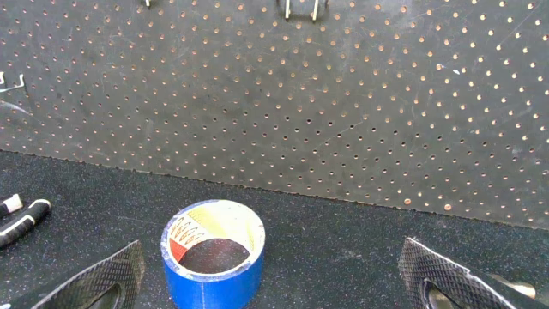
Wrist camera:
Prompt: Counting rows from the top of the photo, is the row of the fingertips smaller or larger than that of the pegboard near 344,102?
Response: larger

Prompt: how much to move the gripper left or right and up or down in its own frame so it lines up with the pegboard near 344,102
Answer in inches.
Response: 3.1 in to the right; 1.1 in down

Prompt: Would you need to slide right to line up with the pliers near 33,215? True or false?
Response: false

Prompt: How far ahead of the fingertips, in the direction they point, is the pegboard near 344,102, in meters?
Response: 0.252 m

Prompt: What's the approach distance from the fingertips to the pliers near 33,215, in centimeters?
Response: 15.4 cm

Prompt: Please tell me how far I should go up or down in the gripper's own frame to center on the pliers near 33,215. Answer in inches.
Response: 4.8 in down

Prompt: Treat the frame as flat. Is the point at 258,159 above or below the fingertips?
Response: above

